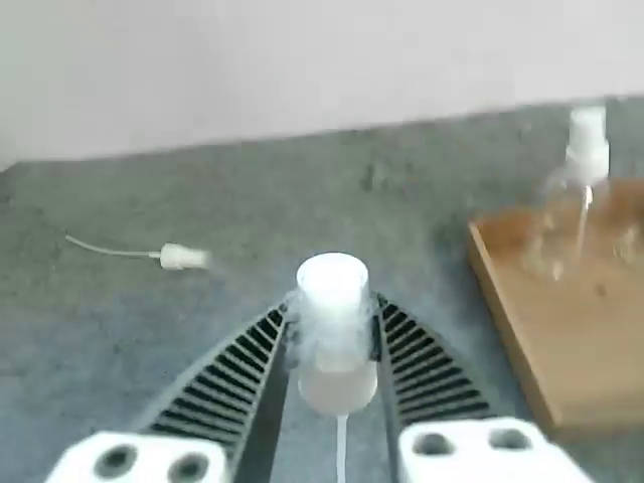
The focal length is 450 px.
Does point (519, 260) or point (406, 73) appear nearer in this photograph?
point (519, 260)

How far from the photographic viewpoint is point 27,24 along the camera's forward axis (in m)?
0.415

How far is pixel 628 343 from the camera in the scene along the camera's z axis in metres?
0.313

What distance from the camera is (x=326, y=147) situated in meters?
0.476

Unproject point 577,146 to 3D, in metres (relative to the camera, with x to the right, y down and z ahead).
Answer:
(0.146, -0.054, 0.261)

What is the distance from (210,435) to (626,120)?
0.482 m

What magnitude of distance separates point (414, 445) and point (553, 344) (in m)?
0.288

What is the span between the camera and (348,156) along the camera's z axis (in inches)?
18.20

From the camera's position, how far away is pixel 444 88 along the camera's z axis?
0.447 meters

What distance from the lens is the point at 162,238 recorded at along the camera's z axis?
44.2 centimetres

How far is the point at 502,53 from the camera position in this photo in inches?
16.47

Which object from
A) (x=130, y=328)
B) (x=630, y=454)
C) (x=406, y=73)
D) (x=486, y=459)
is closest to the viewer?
(x=486, y=459)

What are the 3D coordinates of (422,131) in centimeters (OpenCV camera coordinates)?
(10.2, -11.3, 46.5)

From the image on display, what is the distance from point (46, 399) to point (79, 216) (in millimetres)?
193

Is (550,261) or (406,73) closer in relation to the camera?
(550,261)

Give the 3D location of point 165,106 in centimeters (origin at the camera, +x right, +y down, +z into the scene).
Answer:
(-16.4, -14.2, 47.8)

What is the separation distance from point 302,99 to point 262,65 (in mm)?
51

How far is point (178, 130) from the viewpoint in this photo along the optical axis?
50.1 centimetres

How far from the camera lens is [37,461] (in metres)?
0.338

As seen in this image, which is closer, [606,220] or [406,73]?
[606,220]

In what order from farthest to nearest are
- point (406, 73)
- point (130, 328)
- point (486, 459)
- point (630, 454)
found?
point (406, 73) > point (130, 328) > point (630, 454) > point (486, 459)

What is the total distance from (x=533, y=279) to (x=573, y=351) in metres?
0.060

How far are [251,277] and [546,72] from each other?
1.104 ft
